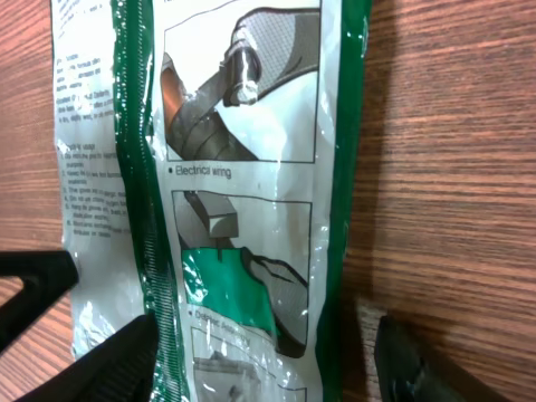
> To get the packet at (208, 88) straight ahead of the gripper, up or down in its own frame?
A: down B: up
B
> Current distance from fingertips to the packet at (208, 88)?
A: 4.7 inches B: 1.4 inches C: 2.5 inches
C
